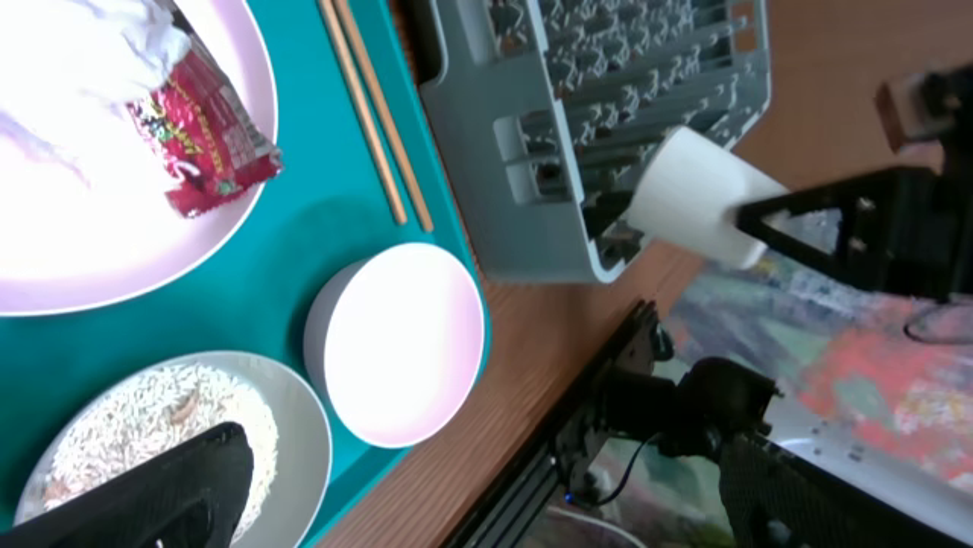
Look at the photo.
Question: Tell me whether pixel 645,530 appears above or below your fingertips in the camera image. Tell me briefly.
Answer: Pixel 645,530 appears below the fingertips in the camera image.

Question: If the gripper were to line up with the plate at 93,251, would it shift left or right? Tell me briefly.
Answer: Should be left.

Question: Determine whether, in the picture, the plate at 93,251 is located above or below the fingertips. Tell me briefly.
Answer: In the picture, the plate at 93,251 is above the fingertips.

